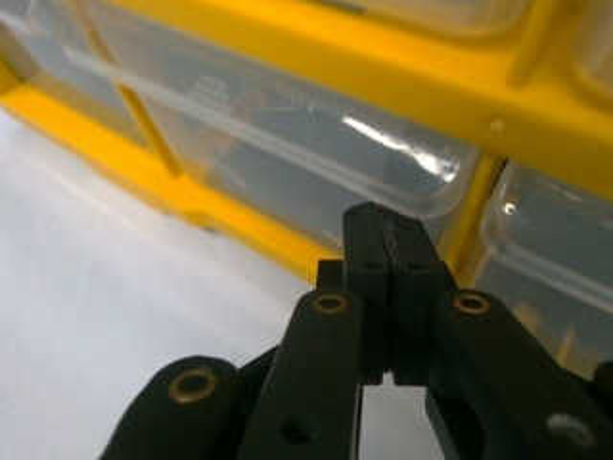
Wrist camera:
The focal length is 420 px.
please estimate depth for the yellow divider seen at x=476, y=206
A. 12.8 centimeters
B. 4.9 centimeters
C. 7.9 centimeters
C. 7.9 centimeters
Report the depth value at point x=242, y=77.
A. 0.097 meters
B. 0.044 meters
A. 0.097 meters
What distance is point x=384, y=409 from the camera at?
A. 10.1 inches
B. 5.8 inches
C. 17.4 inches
B. 5.8 inches
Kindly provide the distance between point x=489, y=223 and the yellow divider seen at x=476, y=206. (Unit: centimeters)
0.6 centimeters
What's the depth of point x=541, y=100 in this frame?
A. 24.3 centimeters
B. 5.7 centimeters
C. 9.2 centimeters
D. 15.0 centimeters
B. 5.7 centimeters
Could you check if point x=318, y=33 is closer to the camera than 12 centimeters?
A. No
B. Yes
B. Yes
